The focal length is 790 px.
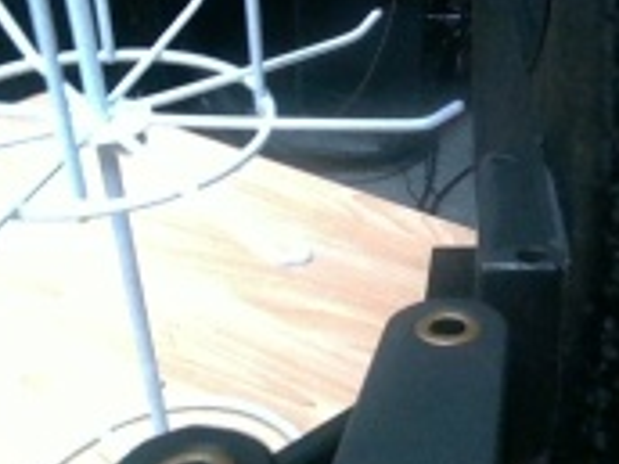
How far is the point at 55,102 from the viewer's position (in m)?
0.201

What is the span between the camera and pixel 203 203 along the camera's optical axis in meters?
0.593

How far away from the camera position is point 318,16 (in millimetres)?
1729

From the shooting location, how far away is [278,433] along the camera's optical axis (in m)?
0.410

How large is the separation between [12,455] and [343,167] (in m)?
1.438

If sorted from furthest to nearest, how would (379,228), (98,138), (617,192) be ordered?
(379,228), (98,138), (617,192)

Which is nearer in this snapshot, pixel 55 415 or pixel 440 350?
pixel 440 350

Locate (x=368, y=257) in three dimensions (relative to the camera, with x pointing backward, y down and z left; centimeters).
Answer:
(-53.1, 1.7, -4.1)

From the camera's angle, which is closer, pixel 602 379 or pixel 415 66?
pixel 602 379

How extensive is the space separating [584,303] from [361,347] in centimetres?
40.4

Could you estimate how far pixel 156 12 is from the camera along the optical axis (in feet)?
5.234

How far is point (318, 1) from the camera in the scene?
5.605ft

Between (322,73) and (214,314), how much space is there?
1.333 meters

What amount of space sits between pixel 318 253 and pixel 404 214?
7.6 cm

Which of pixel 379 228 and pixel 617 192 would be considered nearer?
pixel 617 192

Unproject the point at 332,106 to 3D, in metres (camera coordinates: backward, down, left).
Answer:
(-1.793, -0.286, -0.056)

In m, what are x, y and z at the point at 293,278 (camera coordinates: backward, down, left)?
(-0.515, 0.029, 0.008)

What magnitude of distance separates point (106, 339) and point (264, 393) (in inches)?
4.00

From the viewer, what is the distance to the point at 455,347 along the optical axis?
70 millimetres

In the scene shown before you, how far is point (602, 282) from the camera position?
58 millimetres

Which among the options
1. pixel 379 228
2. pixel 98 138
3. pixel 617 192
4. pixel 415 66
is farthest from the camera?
pixel 415 66

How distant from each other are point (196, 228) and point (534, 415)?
498 millimetres

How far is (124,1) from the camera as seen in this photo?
1.522m
